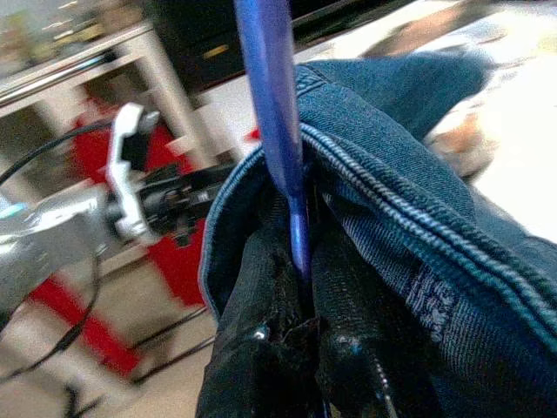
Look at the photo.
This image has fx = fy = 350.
distance from the surface at (296, 187) to the surface at (352, 178) in cm? Leave out the unit.
Answer: 1.1
distance from the surface at (147, 151) to the surface at (369, 236) in cm? Leave out the unit.
Answer: 24.1
distance from the surface at (271, 271) to the surface at (271, 347) in cm? Leave out the unit.
Answer: 1.5
What's the depth to the surface at (147, 151) in cm? Leave out the unit.
Answer: 27.8
What's the camera depth reading for the surface at (271, 347) in cm? Leave out the unit.
Answer: 5.8
Figure out the depth difference between the surface at (112, 196) and the closer surface at (271, 271)
I need it in cm. Leave out the unit.
Answer: 23.6
How far is the surface at (296, 187) from where the picture was taken in cm? Leave out the unit.
Answer: 7.0
distance camera the surface at (352, 178)
I need it in cm. Leave out the unit.
Answer: 6.6
